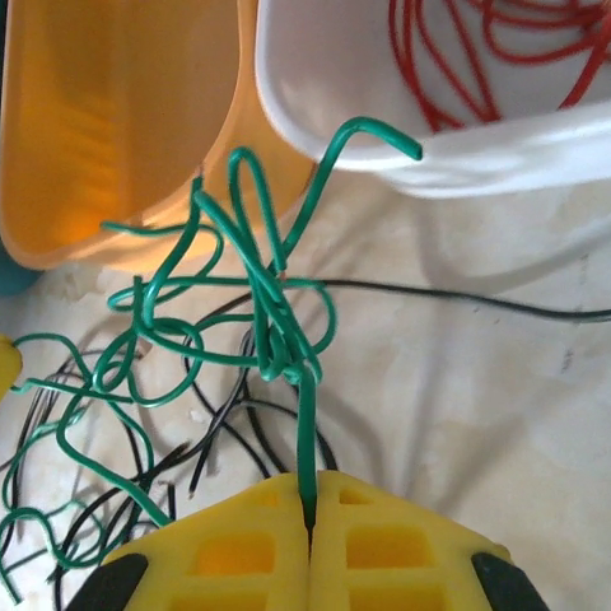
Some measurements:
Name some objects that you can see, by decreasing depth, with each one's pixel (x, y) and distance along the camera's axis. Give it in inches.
- black wire: [173, 458], 9.6 in
- black wire: [219, 415], 9.1 in
- black wire: [247, 344], 9.1 in
- black wire: [329, 461], 7.8 in
- red wire: [435, 117], 7.6 in
- red wire: [486, 113], 7.1 in
- red wire: [523, 23], 7.0 in

